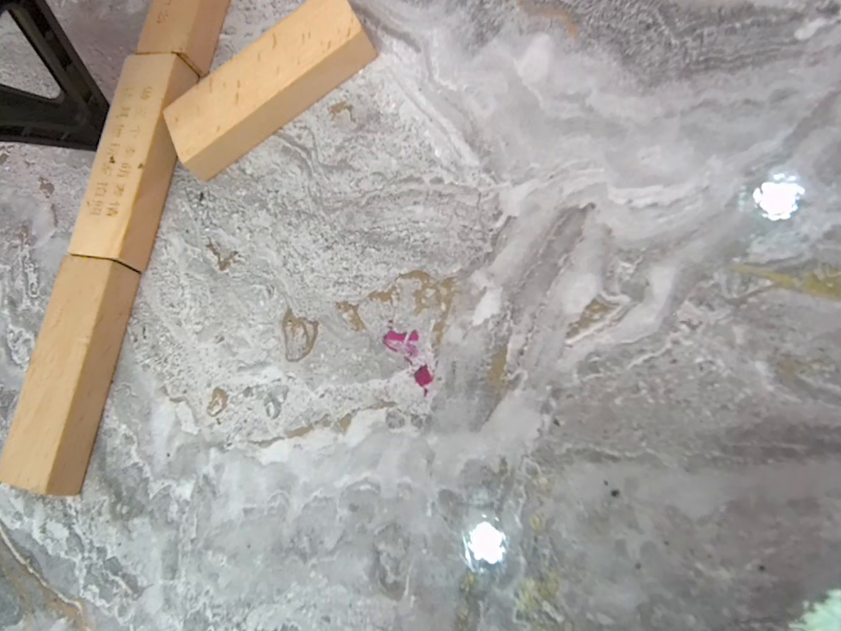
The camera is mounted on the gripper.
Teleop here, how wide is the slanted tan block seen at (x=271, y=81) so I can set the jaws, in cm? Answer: 3
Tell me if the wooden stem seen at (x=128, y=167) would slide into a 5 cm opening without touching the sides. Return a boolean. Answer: True
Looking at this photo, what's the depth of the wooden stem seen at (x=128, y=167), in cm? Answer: 22
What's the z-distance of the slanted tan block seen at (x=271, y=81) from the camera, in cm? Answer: 21
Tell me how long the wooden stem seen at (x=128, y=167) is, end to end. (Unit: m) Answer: 0.07
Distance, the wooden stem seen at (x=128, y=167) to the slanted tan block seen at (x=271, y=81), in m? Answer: 0.06
